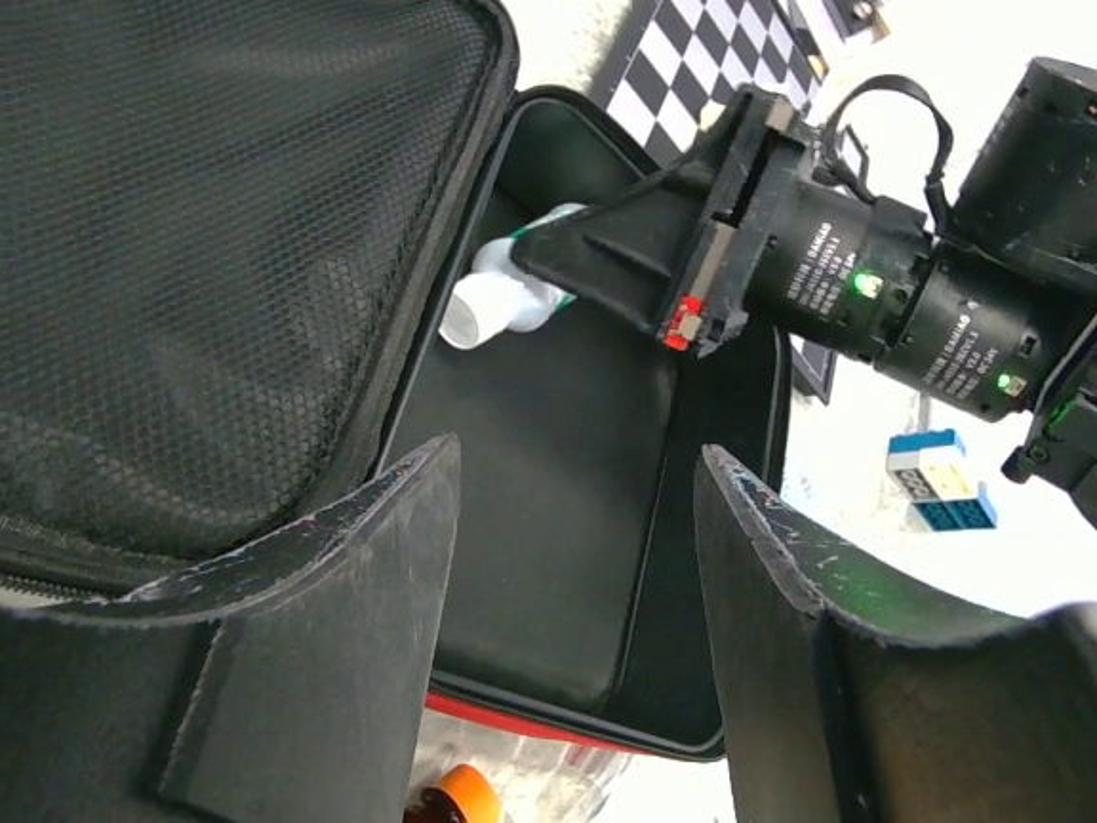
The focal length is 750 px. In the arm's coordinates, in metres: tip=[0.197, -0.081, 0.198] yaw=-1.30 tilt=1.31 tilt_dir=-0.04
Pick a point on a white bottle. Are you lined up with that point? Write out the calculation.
White bottle: at (498, 298)
Going straight down, the gripper lands at: (194, 512)
Offset right in the image ≈ 0.093 m
Offset up in the image ≈ 0.100 m
Image right, in the arm's axes = (cos(yaw), sin(yaw)) = (cos(-1.30), sin(-1.30)) = (0.267, -0.964)
Image up, in the arm's axes = (-sin(yaw), cos(yaw)) = (0.964, 0.267)
Move = offset right × image right + offset up × image up = 0.093 × (0.267, -0.964) + 0.100 × (0.964, 0.267) = (0.121, -0.063) m
New position = tip + move = (0.197, -0.081) + (0.121, -0.063) = (0.318, -0.144) m
Distance to move = √(0.121² + (-0.063)²) = 0.136 m
Lined up (within 0.02 m)? 0.136 ≥ 0.02, so no
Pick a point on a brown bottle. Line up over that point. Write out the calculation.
Brown bottle: at (477, 793)
Going straight down, the gripper lands at: (194, 512)
Offset right in the image ≈ 0.110 m
Offset up in the image ≈ -0.104 m
Image right, in the arm's axes = (cos(yaw), sin(yaw)) = (cos(-1.30), sin(-1.30)) = (0.267, -0.964)
Image up, in the arm's axes = (-sin(yaw), cos(yaw)) = (0.964, 0.267)
Move = offset right × image right + offset up × image up = 0.110 × (0.267, -0.964) + (-0.104) × (0.964, 0.267) = (-0.071, -0.134) m
New position = tip + move = (0.197, -0.081) + (-0.071, -0.134) = (0.126, -0.215) m
Distance to move = √((-0.071)² + (-0.134)²) = 0.152 m
Lined up before the move (within 0.02 m)? 0.152 ≥ 0.02, so no
